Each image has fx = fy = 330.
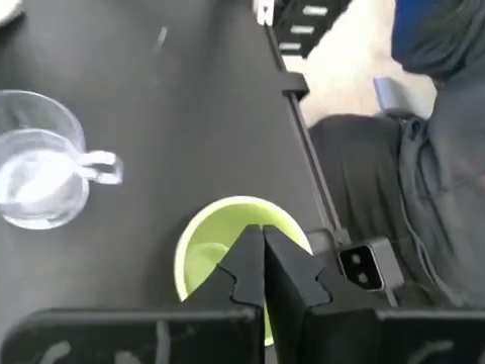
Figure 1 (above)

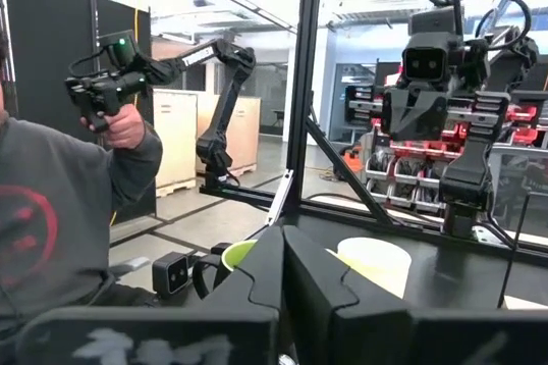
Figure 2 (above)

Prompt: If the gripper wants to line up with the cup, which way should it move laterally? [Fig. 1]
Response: left

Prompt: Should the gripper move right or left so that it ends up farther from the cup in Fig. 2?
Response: left

